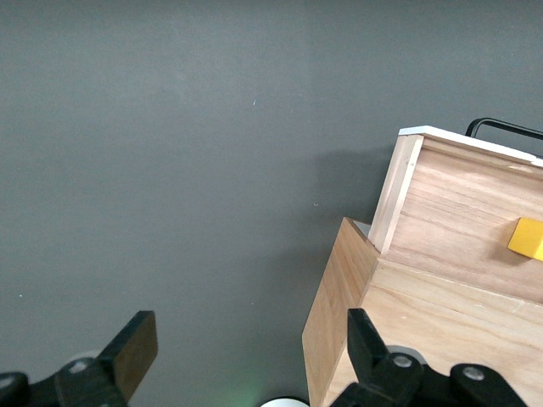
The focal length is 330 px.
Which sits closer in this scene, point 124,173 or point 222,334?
point 124,173

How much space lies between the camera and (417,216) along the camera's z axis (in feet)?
1.53

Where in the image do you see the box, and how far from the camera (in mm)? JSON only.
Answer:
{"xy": [407, 339], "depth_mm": 416}

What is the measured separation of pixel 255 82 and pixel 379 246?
1.072 feet

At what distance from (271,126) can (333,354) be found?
36.5 centimetres

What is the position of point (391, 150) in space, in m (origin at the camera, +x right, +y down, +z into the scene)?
(0.203, -0.098, 0.567)

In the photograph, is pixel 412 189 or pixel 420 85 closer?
pixel 412 189

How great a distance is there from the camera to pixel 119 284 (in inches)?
24.77

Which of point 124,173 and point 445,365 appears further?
point 124,173

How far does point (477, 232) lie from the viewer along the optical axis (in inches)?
18.58

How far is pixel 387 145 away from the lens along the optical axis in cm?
56.4

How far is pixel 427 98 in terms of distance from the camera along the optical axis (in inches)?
21.48

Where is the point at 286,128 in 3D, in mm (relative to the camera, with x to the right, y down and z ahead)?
(21, -134, 558)

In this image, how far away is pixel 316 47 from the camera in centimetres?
52.8

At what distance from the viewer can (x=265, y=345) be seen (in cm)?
65.8

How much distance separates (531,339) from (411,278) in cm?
18.1

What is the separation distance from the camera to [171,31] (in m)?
0.52

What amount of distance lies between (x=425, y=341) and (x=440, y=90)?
0.40 m
